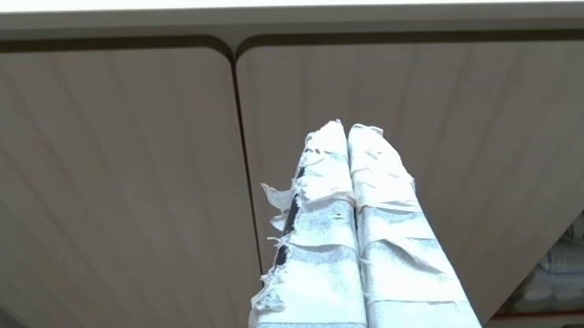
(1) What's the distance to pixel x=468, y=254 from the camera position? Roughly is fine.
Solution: Approximately 75 centimeters.
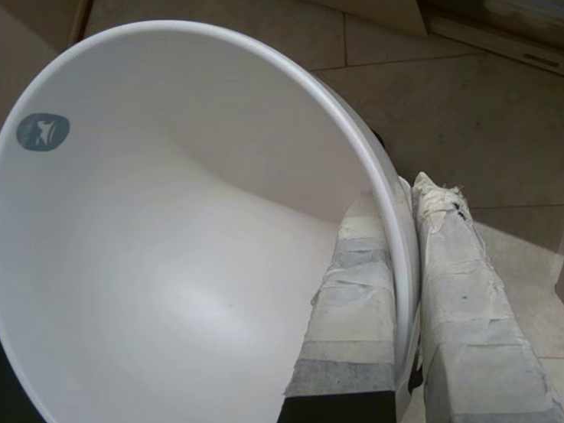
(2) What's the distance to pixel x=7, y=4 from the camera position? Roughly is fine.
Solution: Approximately 124 centimeters.
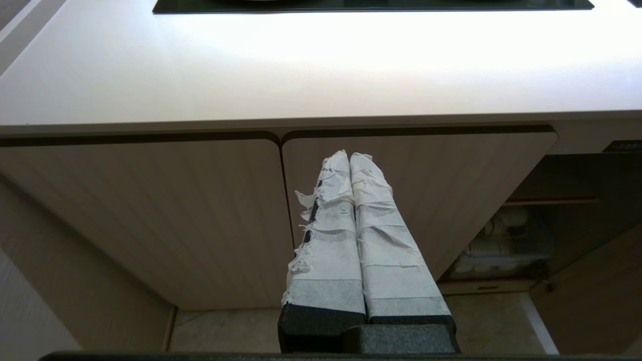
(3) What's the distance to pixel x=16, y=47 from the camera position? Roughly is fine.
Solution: Approximately 53 centimeters.
